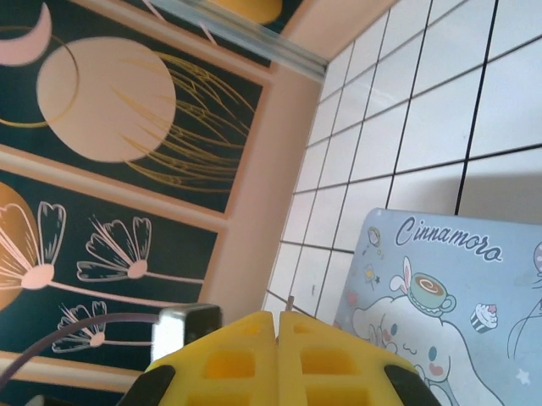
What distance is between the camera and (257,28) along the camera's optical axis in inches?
28.82

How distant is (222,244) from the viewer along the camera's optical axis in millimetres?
719

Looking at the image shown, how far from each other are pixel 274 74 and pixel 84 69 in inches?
15.63

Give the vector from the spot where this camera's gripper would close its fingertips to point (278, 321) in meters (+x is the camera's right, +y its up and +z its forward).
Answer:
(0.010, -0.152, 0.445)

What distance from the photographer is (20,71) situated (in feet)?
2.000

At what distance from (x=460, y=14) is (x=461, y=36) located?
0.034 meters

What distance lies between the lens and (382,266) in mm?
255

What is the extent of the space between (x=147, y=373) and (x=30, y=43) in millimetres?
774

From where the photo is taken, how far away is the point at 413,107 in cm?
40.1

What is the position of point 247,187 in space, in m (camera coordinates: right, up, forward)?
(-0.051, 0.042, 0.742)

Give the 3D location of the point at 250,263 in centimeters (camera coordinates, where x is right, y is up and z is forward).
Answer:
(-4.5, -12.5, 73.4)

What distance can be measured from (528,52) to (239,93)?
562mm

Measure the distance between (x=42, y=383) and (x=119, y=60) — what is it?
2.071 feet

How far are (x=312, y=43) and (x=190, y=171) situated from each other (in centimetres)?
38.9

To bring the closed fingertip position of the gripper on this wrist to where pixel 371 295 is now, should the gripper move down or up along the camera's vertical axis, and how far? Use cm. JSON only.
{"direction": "down", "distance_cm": 3.4}

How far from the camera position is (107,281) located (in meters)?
0.645

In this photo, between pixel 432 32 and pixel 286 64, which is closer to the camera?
pixel 432 32

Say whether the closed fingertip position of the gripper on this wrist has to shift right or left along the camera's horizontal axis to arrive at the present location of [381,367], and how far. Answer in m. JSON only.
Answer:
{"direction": "right", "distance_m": 0.019}

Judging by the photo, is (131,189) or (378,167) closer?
(378,167)

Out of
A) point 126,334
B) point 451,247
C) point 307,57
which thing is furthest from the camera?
point 307,57

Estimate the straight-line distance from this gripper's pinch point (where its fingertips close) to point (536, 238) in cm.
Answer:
14.3

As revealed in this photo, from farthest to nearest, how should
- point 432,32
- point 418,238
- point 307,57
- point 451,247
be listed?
point 307,57 > point 432,32 > point 418,238 > point 451,247

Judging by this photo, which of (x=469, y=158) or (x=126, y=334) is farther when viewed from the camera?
(x=126, y=334)

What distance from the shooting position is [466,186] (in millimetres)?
297

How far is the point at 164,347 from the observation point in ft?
0.794

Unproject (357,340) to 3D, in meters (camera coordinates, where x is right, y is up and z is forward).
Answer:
(0.019, -0.029, 0.073)

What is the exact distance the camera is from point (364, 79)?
0.546 meters
